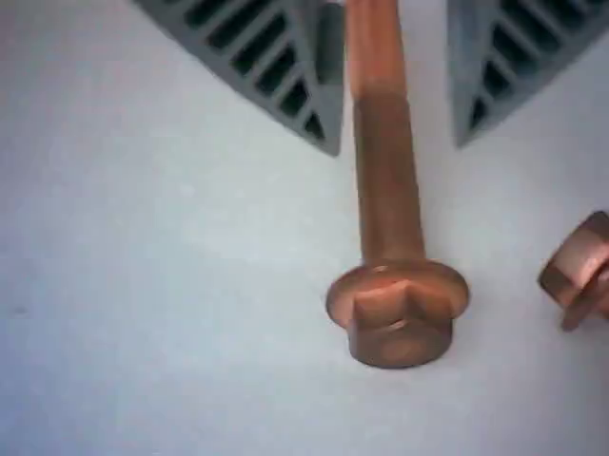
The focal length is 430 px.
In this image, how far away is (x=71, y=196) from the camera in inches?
6.70

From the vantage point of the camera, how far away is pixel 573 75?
145 millimetres

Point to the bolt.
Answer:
[388,189]
